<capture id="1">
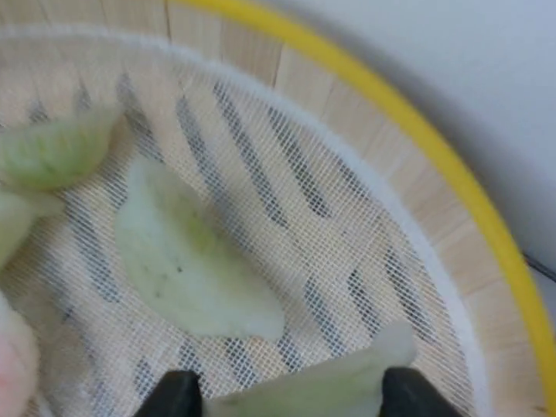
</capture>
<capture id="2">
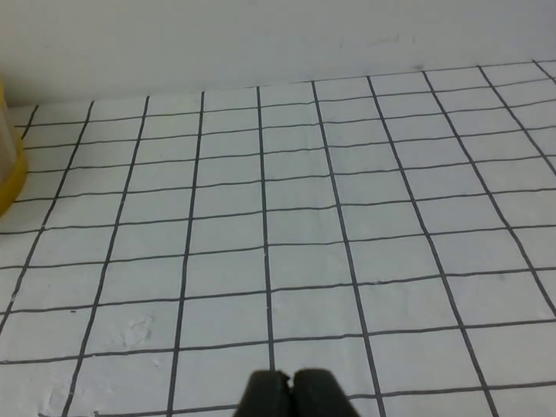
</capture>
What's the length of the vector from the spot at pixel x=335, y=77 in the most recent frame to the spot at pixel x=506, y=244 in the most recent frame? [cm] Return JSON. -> {"answer_cm": 25.4}
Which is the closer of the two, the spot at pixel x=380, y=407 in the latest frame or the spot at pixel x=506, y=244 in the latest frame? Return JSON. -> {"answer": "spot at pixel x=380, y=407 in the latest frame"}
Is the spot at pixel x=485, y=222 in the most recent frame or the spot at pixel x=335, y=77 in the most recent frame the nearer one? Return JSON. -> {"answer": "spot at pixel x=485, y=222 in the most recent frame"}
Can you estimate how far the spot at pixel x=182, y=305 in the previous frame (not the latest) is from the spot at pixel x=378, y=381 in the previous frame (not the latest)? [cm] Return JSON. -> {"answer_cm": 9.1}
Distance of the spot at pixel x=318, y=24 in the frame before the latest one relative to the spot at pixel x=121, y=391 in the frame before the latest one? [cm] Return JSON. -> {"answer_cm": 12.1}
